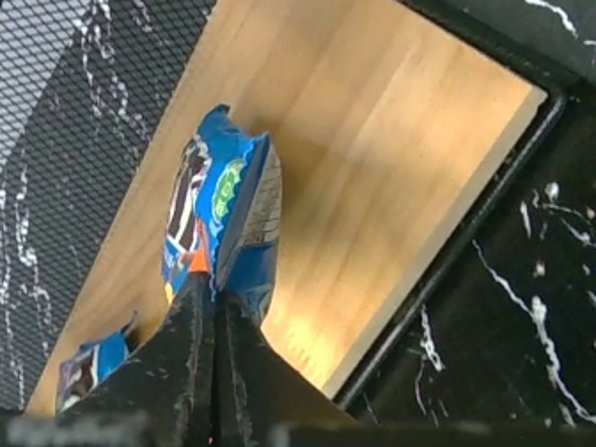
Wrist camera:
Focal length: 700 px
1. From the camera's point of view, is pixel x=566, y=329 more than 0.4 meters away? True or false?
False.
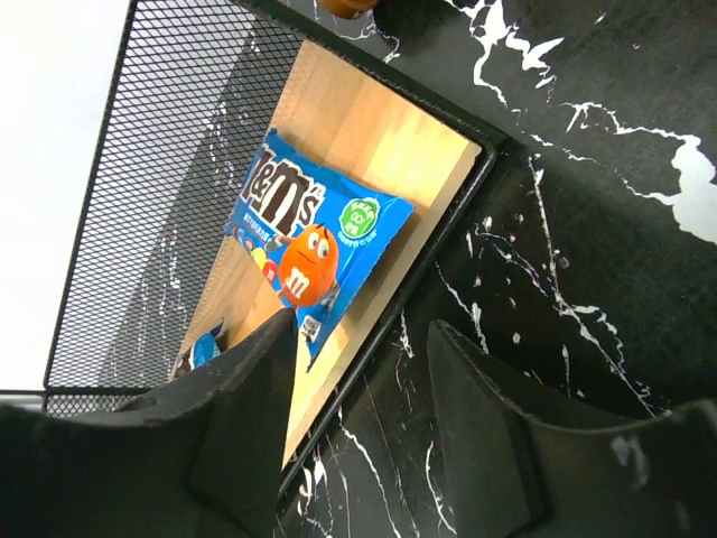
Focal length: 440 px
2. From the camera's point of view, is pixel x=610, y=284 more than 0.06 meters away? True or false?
True.
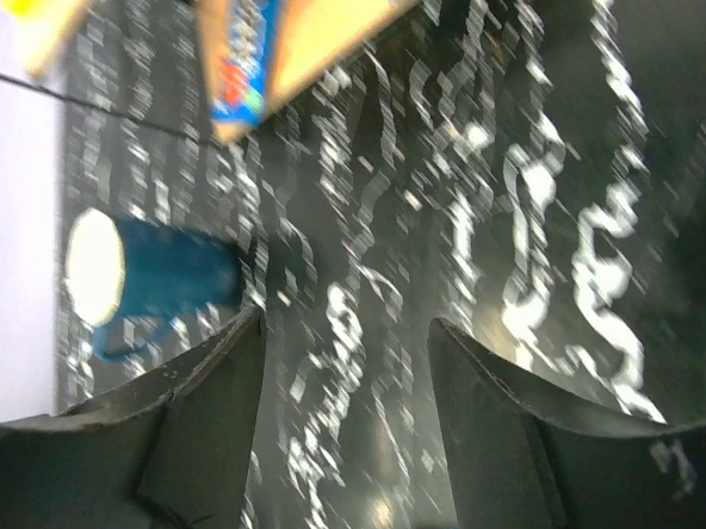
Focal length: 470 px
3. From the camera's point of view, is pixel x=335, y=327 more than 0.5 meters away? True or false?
False.
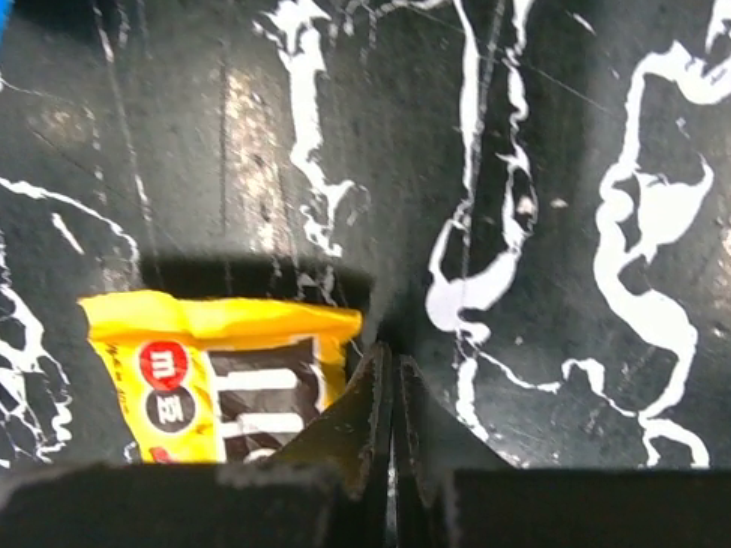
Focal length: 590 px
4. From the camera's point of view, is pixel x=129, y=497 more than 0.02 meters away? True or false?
True.
